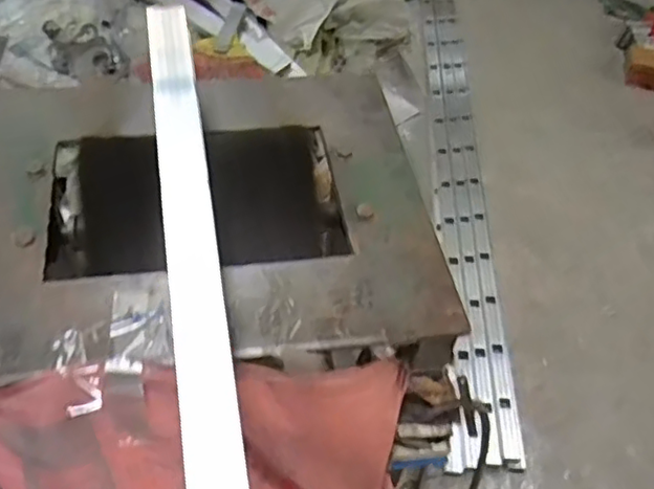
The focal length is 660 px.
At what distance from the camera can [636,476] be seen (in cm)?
134.7

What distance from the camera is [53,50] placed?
5.354ft

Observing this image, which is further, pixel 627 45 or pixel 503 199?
pixel 627 45

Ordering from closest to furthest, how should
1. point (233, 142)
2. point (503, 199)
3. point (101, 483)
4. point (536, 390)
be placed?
point (101, 483)
point (233, 142)
point (536, 390)
point (503, 199)

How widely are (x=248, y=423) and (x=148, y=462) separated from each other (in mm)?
120

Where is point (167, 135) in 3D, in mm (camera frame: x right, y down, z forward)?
(-178, -121, 740)

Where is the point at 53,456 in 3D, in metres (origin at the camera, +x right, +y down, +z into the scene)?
(-0.288, 0.224, 0.688)

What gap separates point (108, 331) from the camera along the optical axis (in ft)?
2.29

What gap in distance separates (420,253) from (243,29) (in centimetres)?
122.7

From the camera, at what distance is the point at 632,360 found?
1.51 m

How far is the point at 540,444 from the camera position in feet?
4.57

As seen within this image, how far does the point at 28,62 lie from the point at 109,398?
4.007 ft

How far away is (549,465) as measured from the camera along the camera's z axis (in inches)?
53.78

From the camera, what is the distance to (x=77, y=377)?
0.66m

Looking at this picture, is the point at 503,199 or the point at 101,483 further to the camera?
the point at 503,199

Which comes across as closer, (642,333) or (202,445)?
(202,445)

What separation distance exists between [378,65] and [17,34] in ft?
3.57

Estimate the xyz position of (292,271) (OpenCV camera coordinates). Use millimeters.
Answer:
(-39, 32, 759)

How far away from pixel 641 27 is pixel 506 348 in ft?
4.99

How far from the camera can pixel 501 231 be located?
178.6cm

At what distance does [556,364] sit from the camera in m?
1.49

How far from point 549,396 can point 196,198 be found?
105.3 centimetres

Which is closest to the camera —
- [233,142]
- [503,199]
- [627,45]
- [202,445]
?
[202,445]
